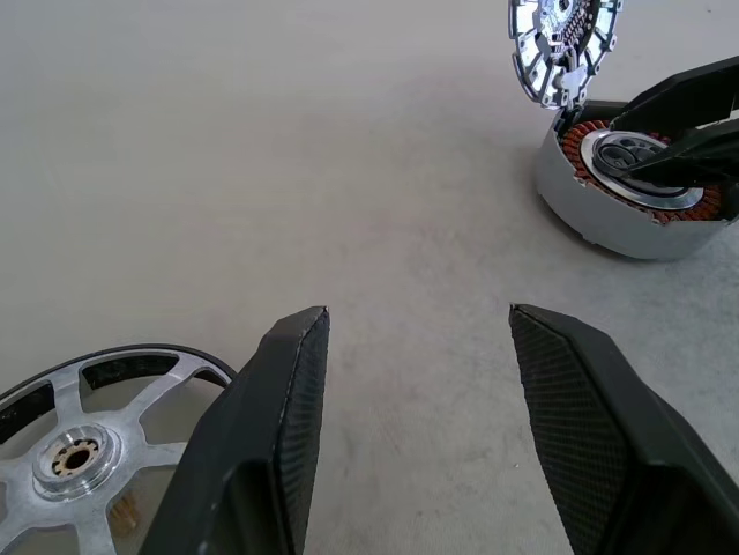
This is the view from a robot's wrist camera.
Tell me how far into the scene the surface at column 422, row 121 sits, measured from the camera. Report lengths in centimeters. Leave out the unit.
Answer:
25.4
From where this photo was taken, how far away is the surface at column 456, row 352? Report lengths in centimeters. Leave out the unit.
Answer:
17.0
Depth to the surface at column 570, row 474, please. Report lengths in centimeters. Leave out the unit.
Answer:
7.3
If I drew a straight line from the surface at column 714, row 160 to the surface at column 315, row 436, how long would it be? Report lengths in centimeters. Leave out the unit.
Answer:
18.4
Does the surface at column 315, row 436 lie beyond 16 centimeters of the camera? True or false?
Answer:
False.
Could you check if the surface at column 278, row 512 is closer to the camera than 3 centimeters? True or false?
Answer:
False.
